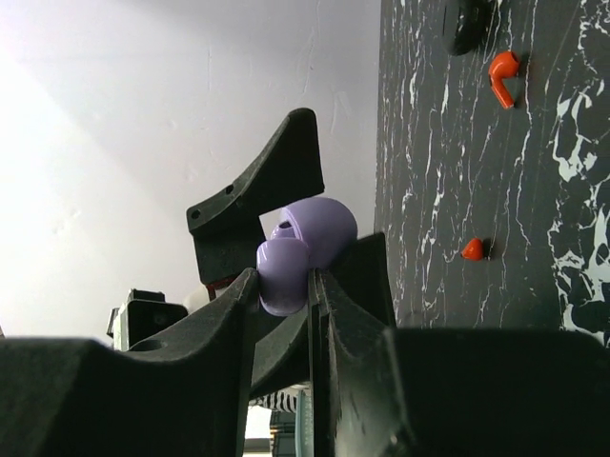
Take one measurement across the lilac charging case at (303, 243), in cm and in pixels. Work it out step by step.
True span ≈ 5.1 cm
Endpoints: (260, 299), (337, 200)
Span in the image = √((337 − 260)² + (299 − 200)²) = 125 px
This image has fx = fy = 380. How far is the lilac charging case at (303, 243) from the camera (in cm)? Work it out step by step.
Distance from the camera = focal length × true span / span in the image = 380 × 5.1 / 125 = 15.5 cm
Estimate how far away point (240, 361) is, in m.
0.093
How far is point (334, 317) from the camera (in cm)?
9.1
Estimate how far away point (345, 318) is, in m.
0.090
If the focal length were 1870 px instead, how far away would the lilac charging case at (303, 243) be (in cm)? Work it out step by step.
Distance from the camera = focal length × true span / span in the image = 1870 × 5.1 / 125 = 76.3 cm
